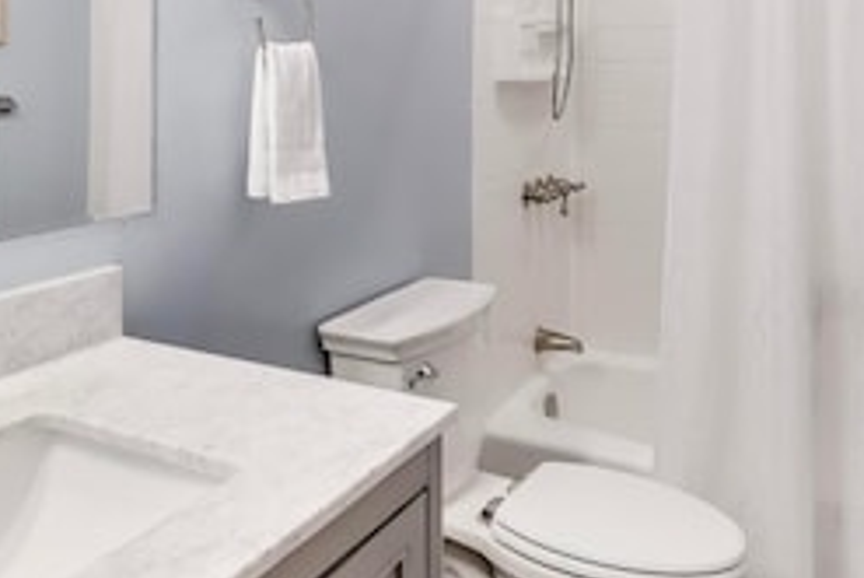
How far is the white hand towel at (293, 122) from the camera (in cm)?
169.2
